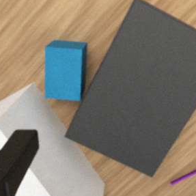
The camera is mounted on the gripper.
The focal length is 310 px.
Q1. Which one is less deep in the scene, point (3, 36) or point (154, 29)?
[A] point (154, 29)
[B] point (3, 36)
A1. A

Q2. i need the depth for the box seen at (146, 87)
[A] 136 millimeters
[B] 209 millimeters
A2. B

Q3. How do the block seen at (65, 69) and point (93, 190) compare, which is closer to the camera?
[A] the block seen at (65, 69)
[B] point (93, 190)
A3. A

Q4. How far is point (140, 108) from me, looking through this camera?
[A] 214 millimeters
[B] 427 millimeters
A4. A

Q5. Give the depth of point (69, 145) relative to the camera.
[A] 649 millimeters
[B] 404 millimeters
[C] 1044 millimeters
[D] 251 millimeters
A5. D

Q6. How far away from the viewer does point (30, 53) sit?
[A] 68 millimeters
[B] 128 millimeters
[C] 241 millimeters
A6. C

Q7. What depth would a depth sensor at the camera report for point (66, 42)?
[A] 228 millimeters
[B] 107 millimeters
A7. A

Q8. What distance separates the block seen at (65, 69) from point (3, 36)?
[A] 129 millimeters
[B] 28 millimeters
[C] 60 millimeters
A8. C

